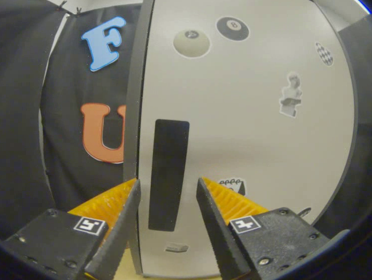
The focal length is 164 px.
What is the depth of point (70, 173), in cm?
70.6
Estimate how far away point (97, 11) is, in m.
0.764
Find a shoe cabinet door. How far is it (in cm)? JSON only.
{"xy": [263, 144], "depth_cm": 15.3}
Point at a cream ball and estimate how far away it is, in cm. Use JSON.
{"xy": [191, 42], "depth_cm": 16.0}
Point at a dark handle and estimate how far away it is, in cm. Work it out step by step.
Pixel: (168, 175)
Edge pixels: (151, 173), (183, 176)
Size in the image = √((183 - 151)² + (176 - 173)²) = 32 px
Actual size ≈ 3.3 cm
Depth = focal length · actual size / size in the image = 164 · 3.3 / 32 = 16.9 cm
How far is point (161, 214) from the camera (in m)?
0.164
